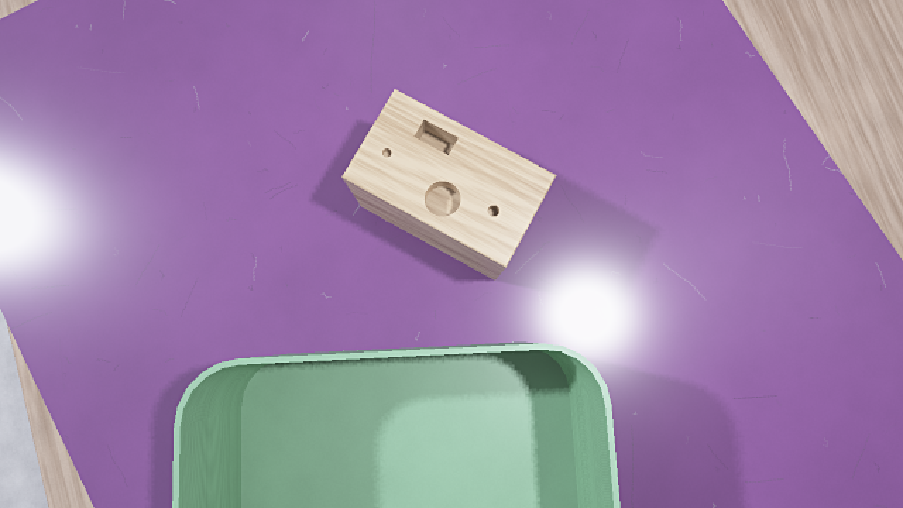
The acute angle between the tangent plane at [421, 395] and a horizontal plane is 0 deg.
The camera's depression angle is 82 deg.
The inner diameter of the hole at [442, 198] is 0.016 m.
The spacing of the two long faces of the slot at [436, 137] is 0.009 m.
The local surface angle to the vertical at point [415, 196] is 90 deg.
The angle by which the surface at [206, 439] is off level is 90 deg.
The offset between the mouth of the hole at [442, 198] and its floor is 0.009 m.
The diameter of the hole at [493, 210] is 0.005 m.
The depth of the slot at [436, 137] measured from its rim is 0.014 m.
